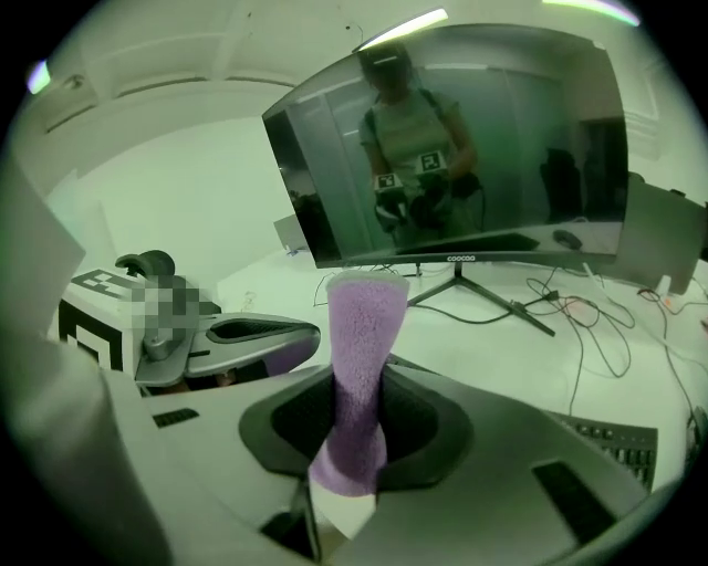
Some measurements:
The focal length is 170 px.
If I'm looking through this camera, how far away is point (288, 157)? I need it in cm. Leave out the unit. 26.2
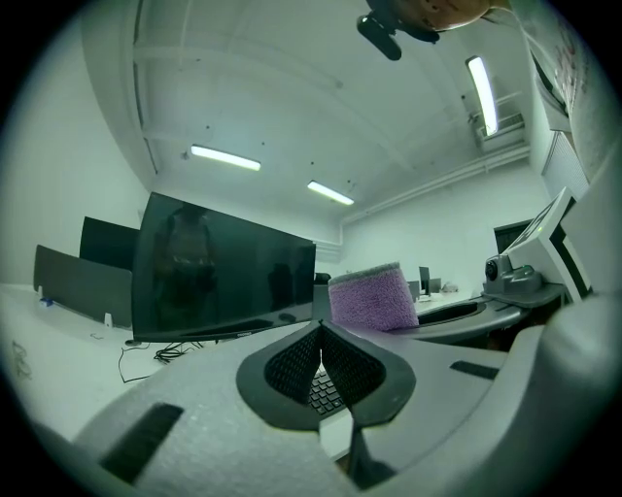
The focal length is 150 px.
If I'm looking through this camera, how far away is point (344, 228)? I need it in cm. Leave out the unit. 450.0
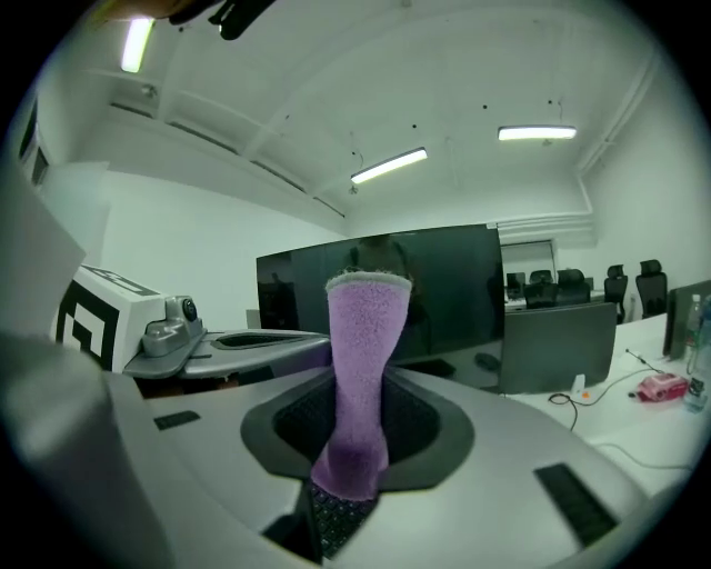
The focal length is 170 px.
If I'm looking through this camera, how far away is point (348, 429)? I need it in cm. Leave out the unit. 8.4
